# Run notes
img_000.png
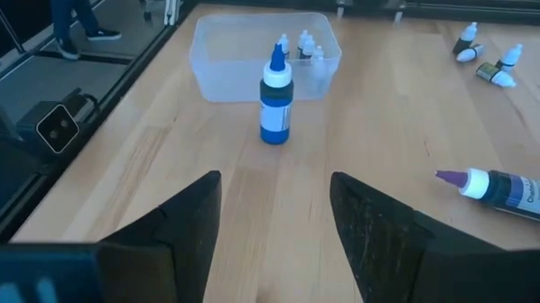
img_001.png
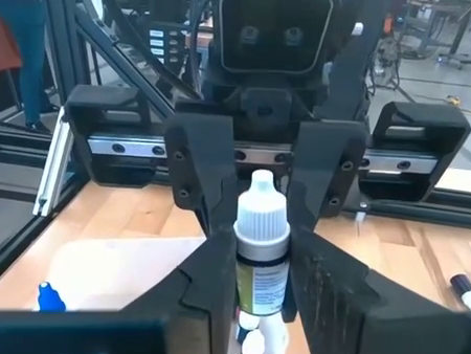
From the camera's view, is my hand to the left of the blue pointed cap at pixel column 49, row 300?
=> no
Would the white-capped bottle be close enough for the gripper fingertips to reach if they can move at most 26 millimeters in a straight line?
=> yes
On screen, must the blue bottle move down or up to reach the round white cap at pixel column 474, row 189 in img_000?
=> down
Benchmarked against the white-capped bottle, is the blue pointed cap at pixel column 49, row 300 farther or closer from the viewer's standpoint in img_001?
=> farther
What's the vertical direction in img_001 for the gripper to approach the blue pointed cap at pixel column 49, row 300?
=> down
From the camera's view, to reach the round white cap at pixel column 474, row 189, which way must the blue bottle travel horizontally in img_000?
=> right
